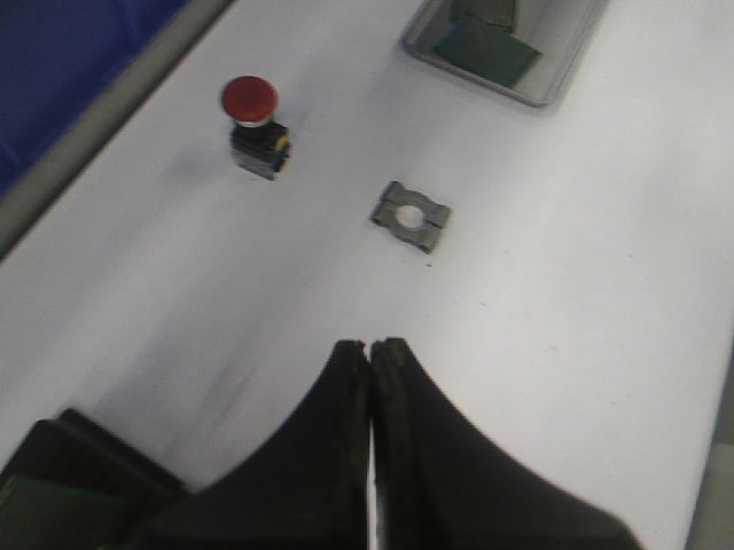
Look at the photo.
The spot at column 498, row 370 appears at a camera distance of 0.387 m.
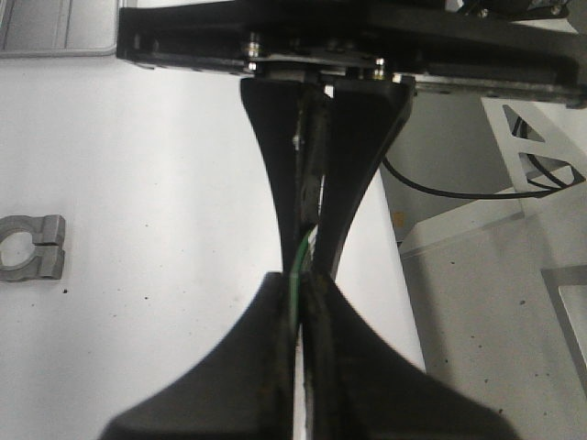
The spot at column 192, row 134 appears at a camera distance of 0.329 m.
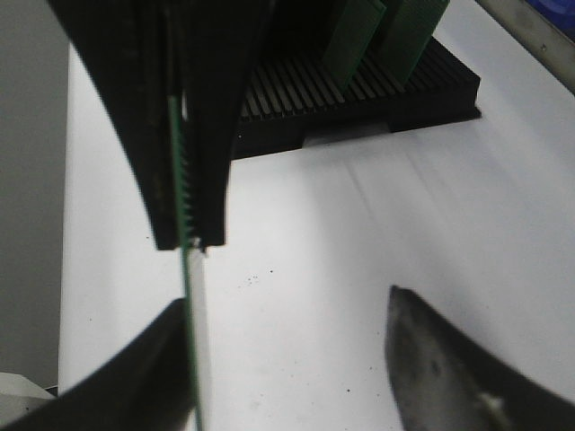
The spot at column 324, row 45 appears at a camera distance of 0.438 m.
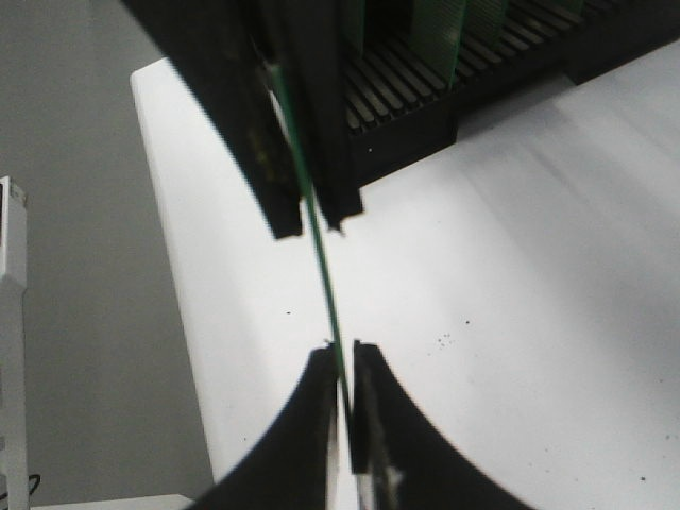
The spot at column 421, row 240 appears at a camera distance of 0.294 m.
